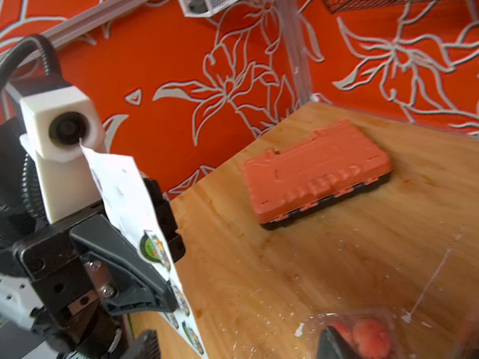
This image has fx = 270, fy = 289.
* **offset from gripper axis to the sticker sheet located at (129, 209):** 61 millimetres to the left / 13 millimetres up
* **forward gap from fingertips along the gripper's pointing direction to the sticker sheet located at (129, 209):** 64 millimetres
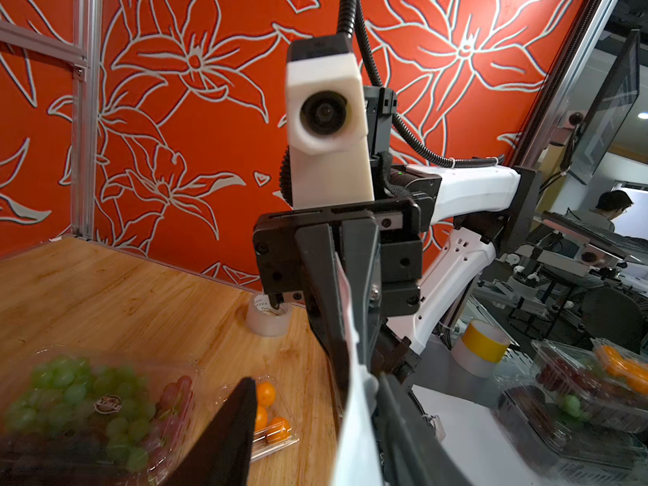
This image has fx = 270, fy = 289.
* **offset from gripper axis to the small sticker located at (108, 406):** 213 millimetres to the left / 186 millimetres down
* **forward gap from fingertips along the gripper's pointing direction to the small sticker located at (108, 406):** 114 millimetres
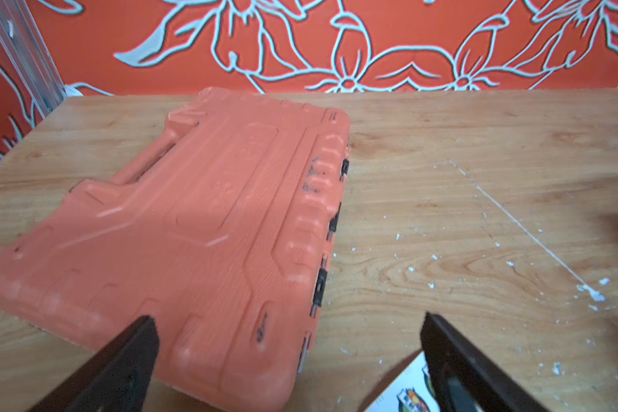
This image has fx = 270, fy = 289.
* **forward gap from fingertips along the gripper's pointing direction to the orange tool case located at (197, 243):** 71 millimetres
